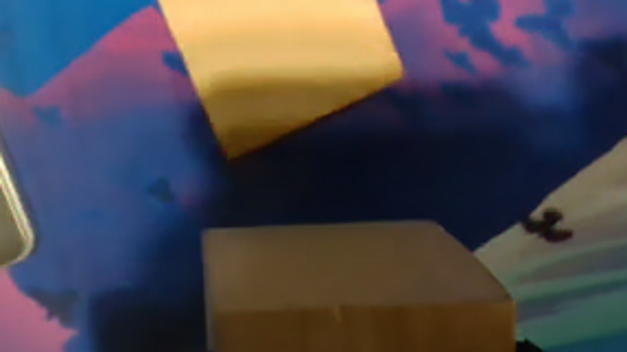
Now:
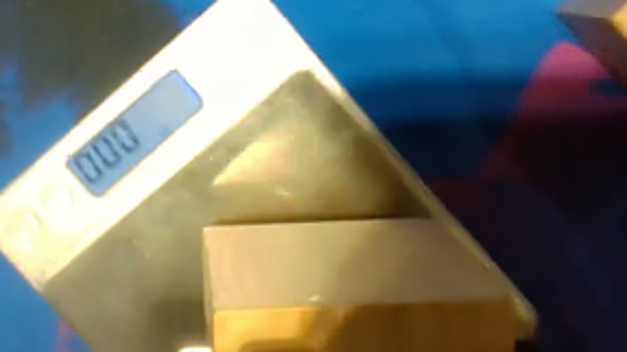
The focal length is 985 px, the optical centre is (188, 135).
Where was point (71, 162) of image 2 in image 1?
out of view
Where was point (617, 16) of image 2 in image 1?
out of view
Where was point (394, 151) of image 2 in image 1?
out of view
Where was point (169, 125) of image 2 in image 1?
out of view
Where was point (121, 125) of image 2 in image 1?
out of view
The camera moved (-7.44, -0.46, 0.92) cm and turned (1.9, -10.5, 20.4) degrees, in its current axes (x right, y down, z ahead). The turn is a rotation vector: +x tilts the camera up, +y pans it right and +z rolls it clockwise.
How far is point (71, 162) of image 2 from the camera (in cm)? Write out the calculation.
In image 1: out of view, so can't triangulate
Depth ≈ 28.3 cm
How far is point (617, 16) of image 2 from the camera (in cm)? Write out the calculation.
In image 1: out of view, so can't triangulate
Depth ≈ 22.9 cm
